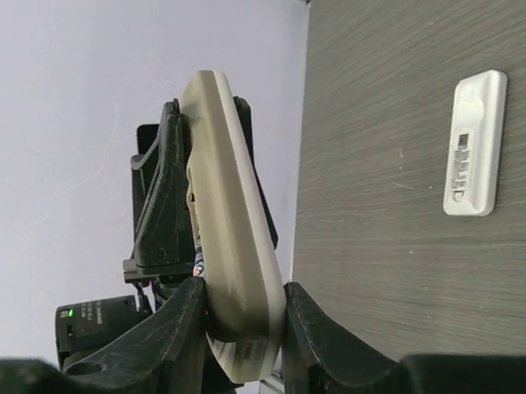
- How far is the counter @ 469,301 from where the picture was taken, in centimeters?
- 40.5 cm
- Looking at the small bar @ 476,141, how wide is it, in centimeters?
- 4.4 cm
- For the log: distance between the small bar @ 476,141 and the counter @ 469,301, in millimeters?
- 147 mm
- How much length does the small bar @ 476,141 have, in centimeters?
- 13.2 cm
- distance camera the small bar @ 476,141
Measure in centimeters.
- 39.2 cm
